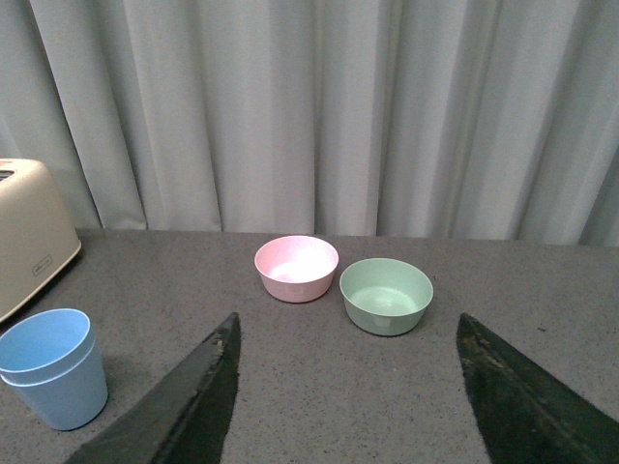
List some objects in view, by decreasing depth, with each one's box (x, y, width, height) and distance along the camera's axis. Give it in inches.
gray curtain: [0, 0, 619, 246], 23.9 in
pink bowl: [254, 236, 85, 67], 23.6 in
beige toaster: [0, 159, 81, 163], 21.2 in
green bowl: [339, 258, 94, 78], 21.2 in
blue plastic cup: [0, 308, 107, 122], 14.9 in

